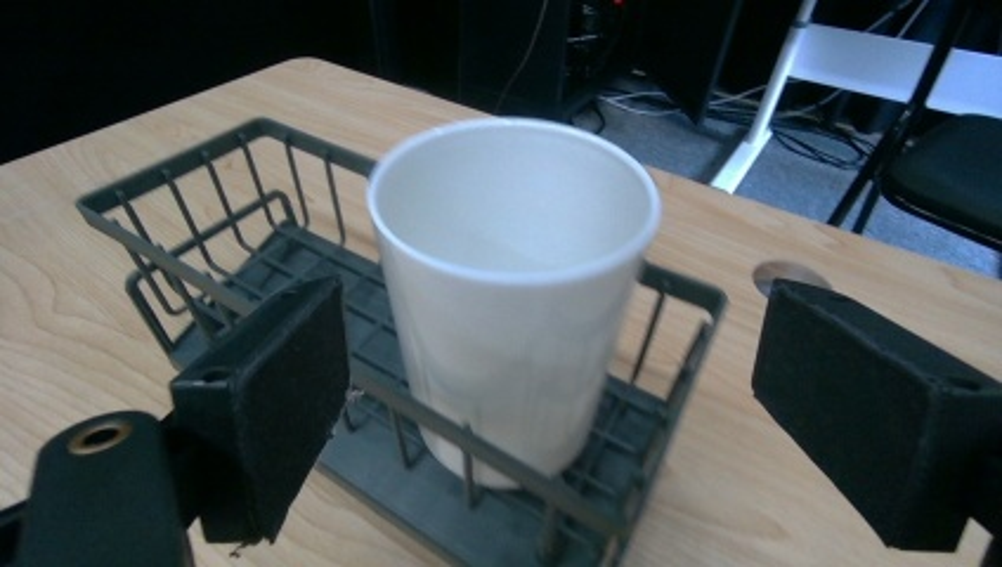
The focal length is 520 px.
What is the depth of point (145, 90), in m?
1.036
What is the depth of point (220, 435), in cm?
6.2
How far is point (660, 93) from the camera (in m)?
1.992
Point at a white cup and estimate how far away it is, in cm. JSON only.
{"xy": [516, 284], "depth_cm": 10.9}
